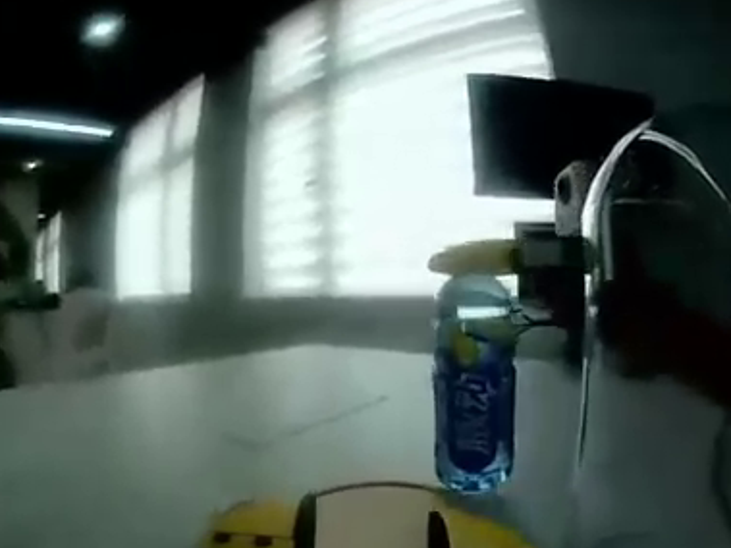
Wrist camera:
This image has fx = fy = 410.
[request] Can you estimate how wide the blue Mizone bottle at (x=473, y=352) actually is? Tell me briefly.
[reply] roughly 6.5 centimeters
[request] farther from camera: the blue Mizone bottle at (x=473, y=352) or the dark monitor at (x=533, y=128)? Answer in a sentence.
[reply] The more distant is the dark monitor.
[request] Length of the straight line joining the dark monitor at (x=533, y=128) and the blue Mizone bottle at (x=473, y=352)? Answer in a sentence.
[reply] I'd say 97.0 centimeters.
